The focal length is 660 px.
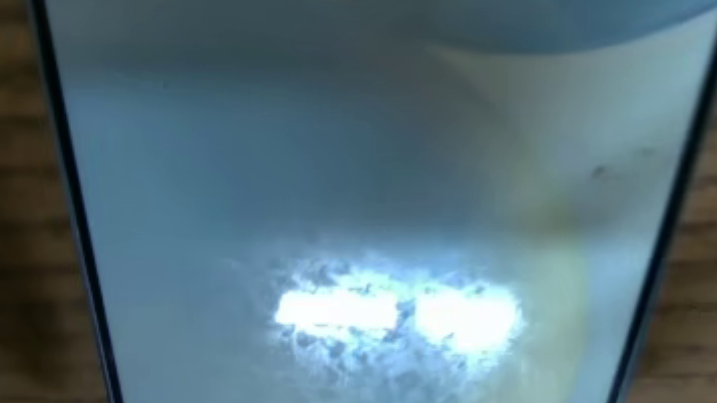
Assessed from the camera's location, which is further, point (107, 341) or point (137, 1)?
point (107, 341)

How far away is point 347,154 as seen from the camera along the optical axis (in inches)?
3.10

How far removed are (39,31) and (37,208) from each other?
2.7cm

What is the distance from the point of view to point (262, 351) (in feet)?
0.30

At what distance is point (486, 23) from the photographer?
0.07 m

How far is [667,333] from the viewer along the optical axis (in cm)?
10.0

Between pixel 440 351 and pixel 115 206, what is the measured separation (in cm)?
4.8

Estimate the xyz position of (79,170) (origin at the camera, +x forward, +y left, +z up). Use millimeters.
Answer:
(81, 34, 4)

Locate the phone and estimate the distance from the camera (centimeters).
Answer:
(381, 174), 8.0 centimeters

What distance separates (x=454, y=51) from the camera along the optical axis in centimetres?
7.3

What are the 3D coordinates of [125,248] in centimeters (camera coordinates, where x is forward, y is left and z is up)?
(8.5, 3.0, -0.6)

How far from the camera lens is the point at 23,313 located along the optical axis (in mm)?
97

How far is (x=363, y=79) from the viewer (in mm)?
74

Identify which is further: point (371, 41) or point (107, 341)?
point (107, 341)

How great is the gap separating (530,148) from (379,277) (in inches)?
1.00

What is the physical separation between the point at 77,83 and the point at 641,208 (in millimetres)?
70

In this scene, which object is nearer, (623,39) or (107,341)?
(623,39)

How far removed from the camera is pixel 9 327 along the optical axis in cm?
9.8
